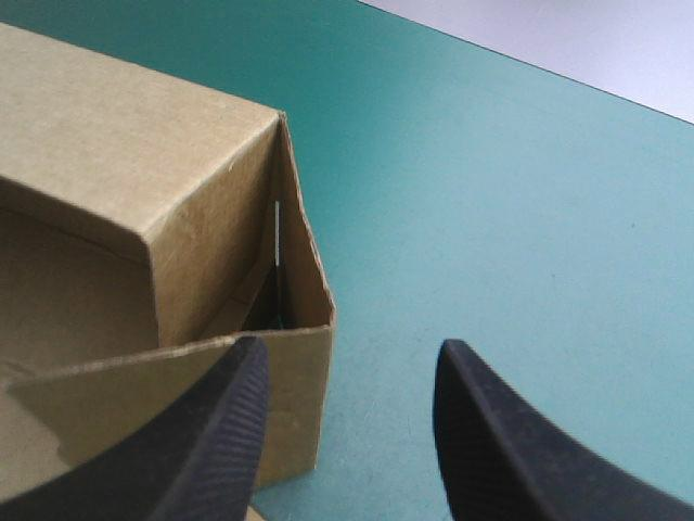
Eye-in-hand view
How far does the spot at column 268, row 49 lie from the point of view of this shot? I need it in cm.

approx. 51.7 centimetres

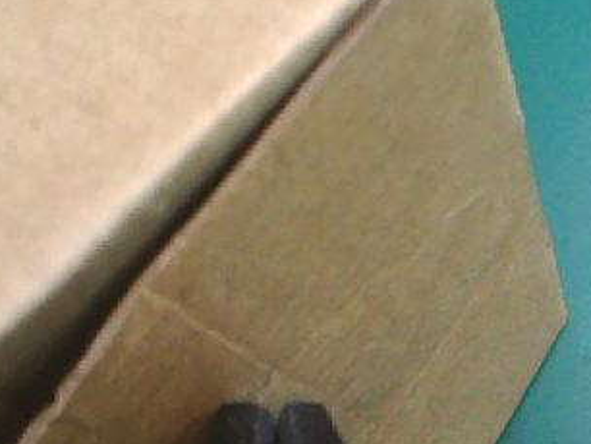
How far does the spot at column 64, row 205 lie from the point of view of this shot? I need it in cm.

approx. 8.9 centimetres

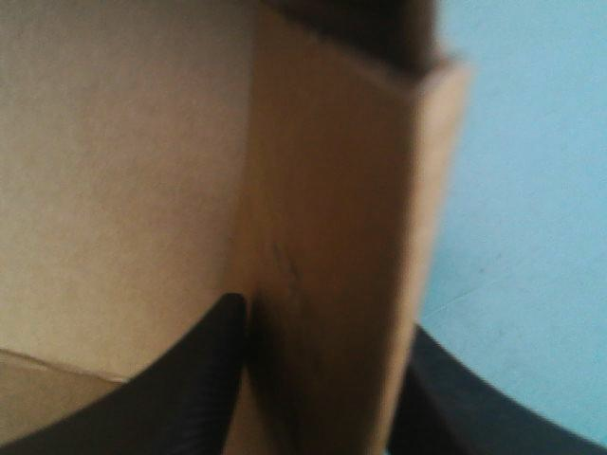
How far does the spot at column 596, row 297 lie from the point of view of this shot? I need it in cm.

approx. 20.5 centimetres

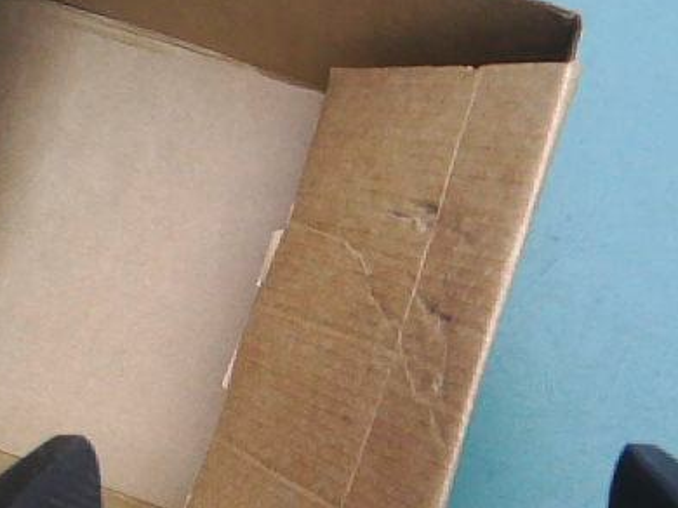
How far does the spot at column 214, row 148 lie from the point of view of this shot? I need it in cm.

approx. 33.6 centimetres

